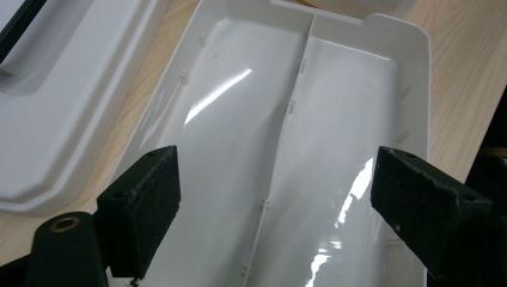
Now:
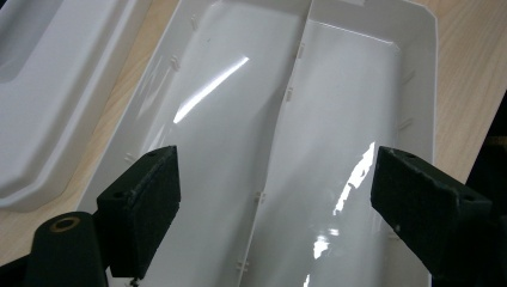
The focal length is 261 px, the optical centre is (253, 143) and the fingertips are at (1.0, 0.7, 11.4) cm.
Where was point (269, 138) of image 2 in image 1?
[273, 148]
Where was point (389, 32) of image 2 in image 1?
[386, 49]
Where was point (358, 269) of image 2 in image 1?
[358, 276]
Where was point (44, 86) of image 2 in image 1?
[64, 99]
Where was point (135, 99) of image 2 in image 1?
[148, 112]
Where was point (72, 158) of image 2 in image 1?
[87, 166]
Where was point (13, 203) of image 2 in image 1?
[32, 209]
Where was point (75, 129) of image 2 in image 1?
[91, 139]
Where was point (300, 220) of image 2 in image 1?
[303, 227]
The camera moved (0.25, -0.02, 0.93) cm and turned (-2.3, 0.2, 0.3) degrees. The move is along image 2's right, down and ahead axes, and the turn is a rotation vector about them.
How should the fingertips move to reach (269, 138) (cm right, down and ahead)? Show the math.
Match in image 1: (273, 148)
Lens distortion: small
Without the rotation = (273, 148) rotated by (2.3, -0.2, -0.3) degrees = (272, 137)
Disparity in x = 272 - 269 = 3 px, too small to triangulate
Depth by eye ≈ 17.6 cm
Right of the camera = (x - centre x) * depth / focal length = (269 - 253) * 17.6 / 261 = 1.1 cm
Down from the camera = (y - centre y) * depth / focal length = (138 - 143) * 17.6 / 261 = -0.3 cm
From the fingertips = (right, down, depth) - fingertips = (1.1, -0.3, 17.6) - (1.0, 0.7, 11.4) = (0.1, -1.0, 6.2) cm
Between the fingers? no
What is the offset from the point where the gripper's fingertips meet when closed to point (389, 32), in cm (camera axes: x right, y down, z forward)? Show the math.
Match in image 1: (386, 49)
Lens distortion: small
Without the rotation = (386, 49) rotated by (2.3, -0.2, -0.3) degrees = (386, 36)
Disparity in y = 36 - 32 = 4 px, too small to triangulate
Depth by eye ≈ 20.0 cm
Right of the camera = (x - centre x) * depth / focal length = (389 - 253) * 20.0 / 261 = 10.4 cm
Down from the camera = (y - centre y) * depth / focal length = (32 - 143) * 20.0 / 261 = -8.5 cm
From the fingertips = (right, down, depth) - fingertips = (10.4, -8.5, 20.0) - (1.0, 0.7, 11.4) = (9.4, -9.2, 8.6) cm
Between the fingers? no
